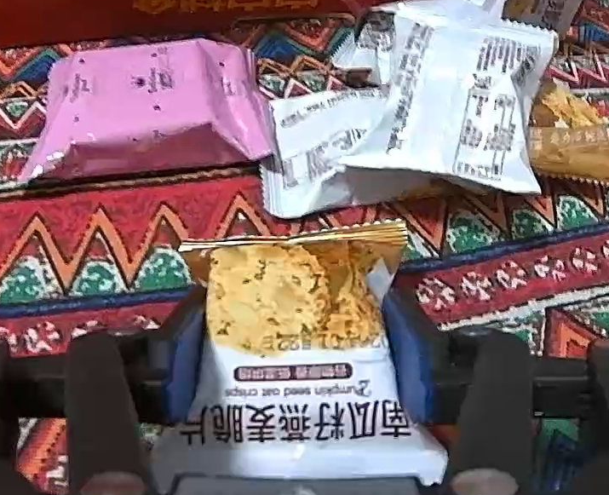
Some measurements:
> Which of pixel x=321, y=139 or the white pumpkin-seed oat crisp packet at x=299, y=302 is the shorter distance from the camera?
The white pumpkin-seed oat crisp packet at x=299, y=302
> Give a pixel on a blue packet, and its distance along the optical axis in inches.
No blue packet in this image
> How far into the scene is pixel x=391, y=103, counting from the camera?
7.8 in
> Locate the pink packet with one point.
x=150, y=106
